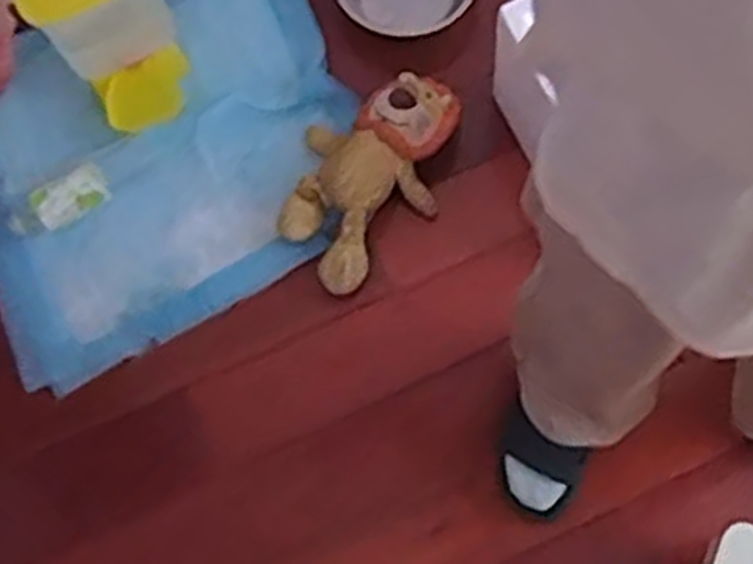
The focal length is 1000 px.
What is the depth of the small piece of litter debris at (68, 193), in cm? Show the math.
Edge pixels: (31, 218), (105, 179)
True span ~ 11.5 cm
Apparent span = sqrt((105 - 31)**2 + (218 - 179)**2) = 84 px
Distance = focal length * true span / apparent span = 1000 * 11.5 / 84 = 136.9 cm
